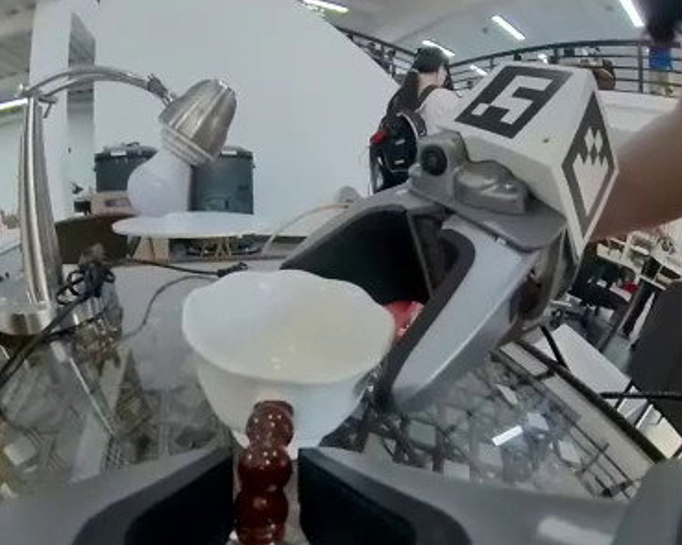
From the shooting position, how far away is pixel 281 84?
2.727m

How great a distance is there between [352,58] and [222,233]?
3408 millimetres

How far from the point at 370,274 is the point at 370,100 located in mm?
3696

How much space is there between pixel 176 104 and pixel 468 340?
0.245m

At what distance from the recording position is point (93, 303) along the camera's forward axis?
226 millimetres

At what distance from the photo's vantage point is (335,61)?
9.556 ft

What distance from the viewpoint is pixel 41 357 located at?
0.153 metres

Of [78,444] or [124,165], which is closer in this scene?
[78,444]

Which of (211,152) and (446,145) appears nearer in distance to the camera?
(446,145)

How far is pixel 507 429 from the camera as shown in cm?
20.2

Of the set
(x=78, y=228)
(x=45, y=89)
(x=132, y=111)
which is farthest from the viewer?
(x=132, y=111)

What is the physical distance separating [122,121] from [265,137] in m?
1.482

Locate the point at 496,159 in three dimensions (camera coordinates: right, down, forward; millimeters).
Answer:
(77, -55, 133)

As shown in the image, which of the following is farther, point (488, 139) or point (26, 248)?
point (26, 248)

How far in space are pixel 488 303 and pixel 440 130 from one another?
105 millimetres

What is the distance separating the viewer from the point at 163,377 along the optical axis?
184 millimetres

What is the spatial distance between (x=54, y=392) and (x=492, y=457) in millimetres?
337

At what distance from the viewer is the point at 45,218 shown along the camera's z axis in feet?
0.619

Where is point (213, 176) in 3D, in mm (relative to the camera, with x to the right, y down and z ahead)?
(-1041, -851, 2173)

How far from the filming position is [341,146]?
324.0 centimetres

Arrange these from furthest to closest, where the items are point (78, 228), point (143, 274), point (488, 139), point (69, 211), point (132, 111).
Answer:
point (132, 111) > point (69, 211) > point (78, 228) > point (143, 274) > point (488, 139)

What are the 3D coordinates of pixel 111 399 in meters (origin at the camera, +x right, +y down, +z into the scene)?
(-0.165, 0.093, 0.146)

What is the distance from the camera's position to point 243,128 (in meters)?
2.675
